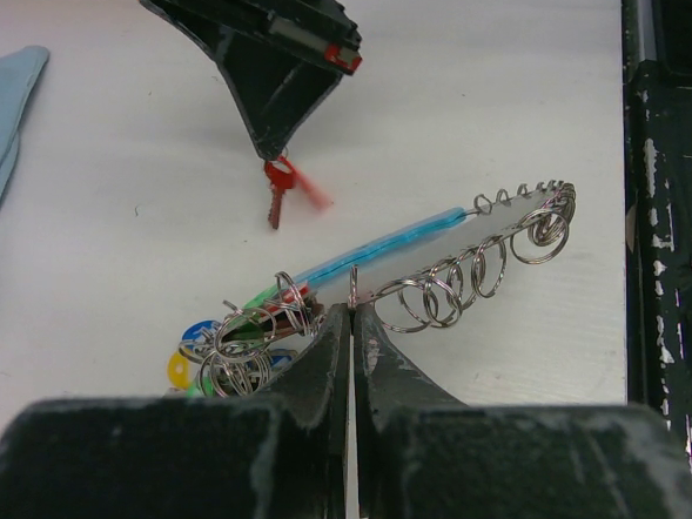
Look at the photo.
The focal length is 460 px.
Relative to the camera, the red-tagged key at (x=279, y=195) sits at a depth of 29.7 centimetres.
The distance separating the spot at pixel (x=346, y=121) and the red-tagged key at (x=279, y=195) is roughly 7.9 centimetres.
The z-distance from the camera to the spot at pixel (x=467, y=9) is 37.8 centimetres.
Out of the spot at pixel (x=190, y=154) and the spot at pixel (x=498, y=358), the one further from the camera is the spot at pixel (x=190, y=154).
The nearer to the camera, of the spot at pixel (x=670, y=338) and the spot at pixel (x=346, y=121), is the spot at pixel (x=670, y=338).
